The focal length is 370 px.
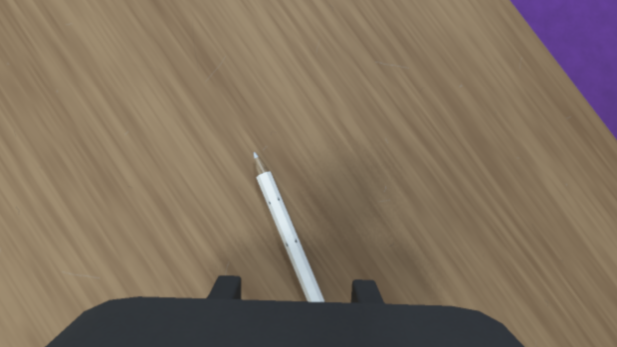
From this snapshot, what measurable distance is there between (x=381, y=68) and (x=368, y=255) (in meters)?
0.117

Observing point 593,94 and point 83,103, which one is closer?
point 83,103

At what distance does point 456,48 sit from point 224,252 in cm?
19.5

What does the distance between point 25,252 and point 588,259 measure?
1.113 feet

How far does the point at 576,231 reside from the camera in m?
0.229

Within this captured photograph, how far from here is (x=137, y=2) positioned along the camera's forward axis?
0.231 metres

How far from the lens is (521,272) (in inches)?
8.84

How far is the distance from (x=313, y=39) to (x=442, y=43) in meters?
0.083

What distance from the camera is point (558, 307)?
0.732 ft

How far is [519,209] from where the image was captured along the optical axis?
0.749 ft

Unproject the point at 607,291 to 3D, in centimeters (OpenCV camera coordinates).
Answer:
(18.3, 7.3, 22.5)

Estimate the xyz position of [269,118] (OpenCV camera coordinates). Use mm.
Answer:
(-24, -34, 227)

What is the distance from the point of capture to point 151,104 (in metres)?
0.225

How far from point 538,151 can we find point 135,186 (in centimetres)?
25.1

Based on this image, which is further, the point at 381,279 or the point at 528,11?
the point at 528,11

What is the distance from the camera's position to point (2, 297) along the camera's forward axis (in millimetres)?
210

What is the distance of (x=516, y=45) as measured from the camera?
239 millimetres

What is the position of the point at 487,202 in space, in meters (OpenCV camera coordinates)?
(0.112, 0.018, 0.228)

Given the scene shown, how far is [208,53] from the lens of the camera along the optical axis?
0.230 metres
